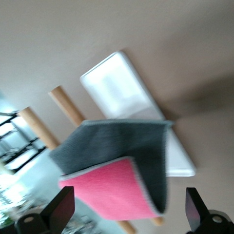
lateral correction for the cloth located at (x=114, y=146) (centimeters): 2.3 to the left
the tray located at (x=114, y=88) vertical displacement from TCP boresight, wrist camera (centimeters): 9.9 up
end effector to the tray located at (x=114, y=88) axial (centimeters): 14.4
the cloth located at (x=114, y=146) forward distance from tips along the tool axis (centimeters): 6.2
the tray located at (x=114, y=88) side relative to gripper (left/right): left
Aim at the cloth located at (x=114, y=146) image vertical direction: up
